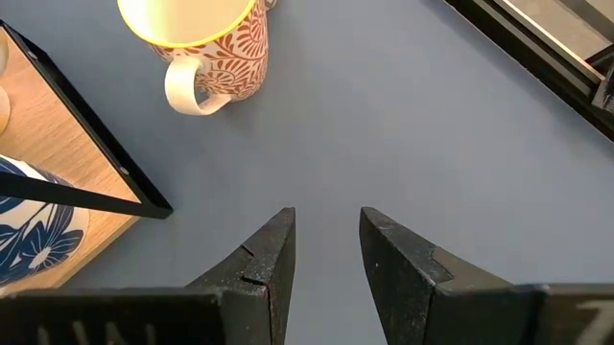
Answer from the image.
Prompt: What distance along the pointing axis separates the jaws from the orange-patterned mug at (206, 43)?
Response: Roughly 9.5 centimetres

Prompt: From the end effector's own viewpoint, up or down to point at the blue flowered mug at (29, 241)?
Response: Down

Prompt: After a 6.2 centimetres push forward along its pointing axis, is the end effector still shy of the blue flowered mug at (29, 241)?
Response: No

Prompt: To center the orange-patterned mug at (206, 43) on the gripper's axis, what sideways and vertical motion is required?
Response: Left: 6.7 centimetres; up: 6.3 centimetres

